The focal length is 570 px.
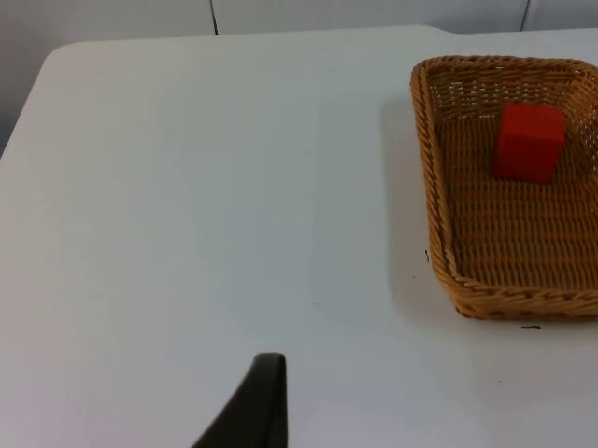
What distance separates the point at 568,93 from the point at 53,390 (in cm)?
54.1

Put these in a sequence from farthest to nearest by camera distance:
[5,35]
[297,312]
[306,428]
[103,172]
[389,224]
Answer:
[5,35] → [103,172] → [389,224] → [297,312] → [306,428]

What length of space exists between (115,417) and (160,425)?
3.4 cm

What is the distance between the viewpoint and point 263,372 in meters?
0.136

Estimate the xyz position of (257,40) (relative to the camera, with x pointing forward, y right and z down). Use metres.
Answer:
(0.736, -0.058, -0.248)

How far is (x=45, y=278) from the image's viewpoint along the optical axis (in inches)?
19.68

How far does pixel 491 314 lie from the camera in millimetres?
436

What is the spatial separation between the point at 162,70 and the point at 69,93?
0.110 metres

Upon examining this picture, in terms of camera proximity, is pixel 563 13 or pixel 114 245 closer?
pixel 114 245

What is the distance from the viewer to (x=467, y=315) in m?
0.447

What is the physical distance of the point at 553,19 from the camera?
74.5 centimetres

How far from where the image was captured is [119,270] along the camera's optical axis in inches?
19.79

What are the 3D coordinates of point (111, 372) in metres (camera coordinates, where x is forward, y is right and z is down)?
(0.438, -0.145, 0.106)

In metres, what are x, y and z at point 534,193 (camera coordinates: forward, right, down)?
(0.526, 0.212, -0.037)

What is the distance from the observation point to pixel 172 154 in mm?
599

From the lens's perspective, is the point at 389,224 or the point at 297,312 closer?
the point at 297,312

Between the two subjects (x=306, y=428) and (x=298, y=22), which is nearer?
(x=306, y=428)

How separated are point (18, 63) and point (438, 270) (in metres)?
0.640

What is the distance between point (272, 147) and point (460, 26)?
333 mm

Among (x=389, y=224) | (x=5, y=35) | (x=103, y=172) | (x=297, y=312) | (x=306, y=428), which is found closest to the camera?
(x=306, y=428)

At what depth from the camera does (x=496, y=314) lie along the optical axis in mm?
435

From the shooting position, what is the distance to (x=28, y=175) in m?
0.587

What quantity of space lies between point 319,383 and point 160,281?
166 millimetres
